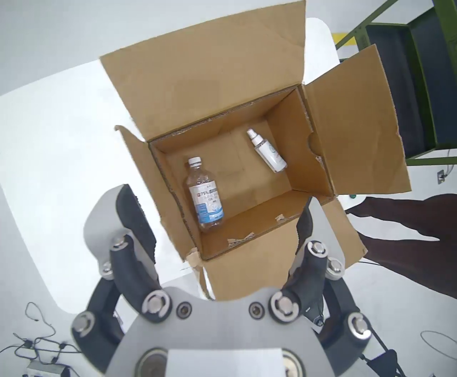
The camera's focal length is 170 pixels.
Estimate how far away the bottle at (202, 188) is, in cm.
40.5
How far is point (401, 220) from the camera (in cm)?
78.6
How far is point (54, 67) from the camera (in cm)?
89.6
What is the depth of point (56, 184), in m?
0.397
